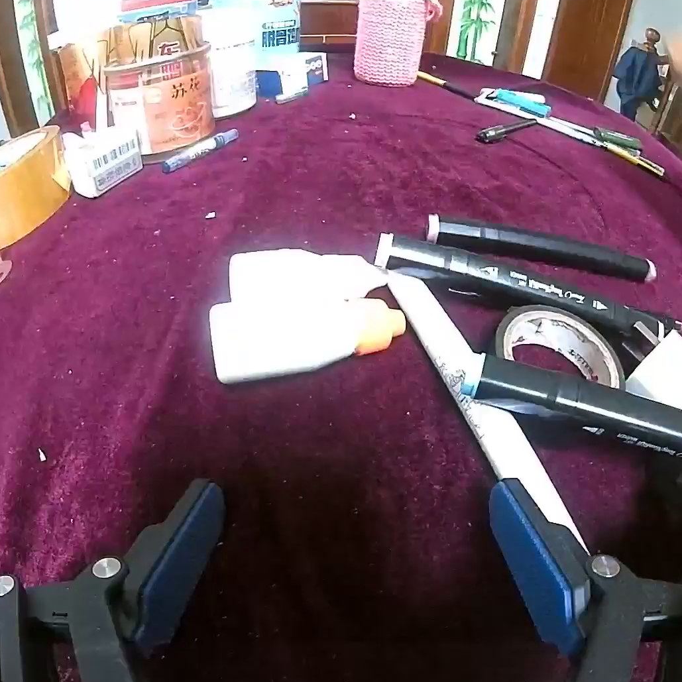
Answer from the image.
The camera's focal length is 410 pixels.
Seen from the reverse side of a transparent slide of this photo, which side of the orange cap seen at (381,324) is the tape roll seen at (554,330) on: right or left?
Left

Dragging the mouse pointer from the tape roll to the orange cap seen at (381,324) in this image, which way would it move, left or right?
Left

